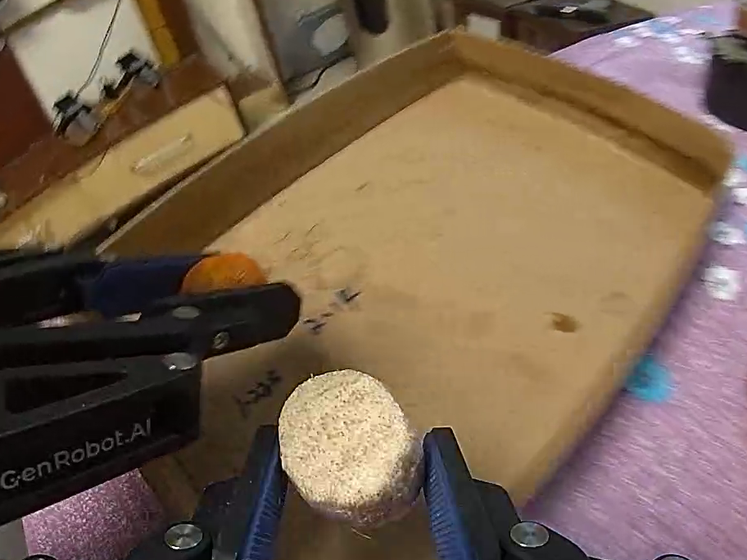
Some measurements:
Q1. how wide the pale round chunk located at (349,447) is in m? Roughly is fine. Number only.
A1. 0.03

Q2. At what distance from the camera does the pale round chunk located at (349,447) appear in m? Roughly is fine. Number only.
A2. 0.10

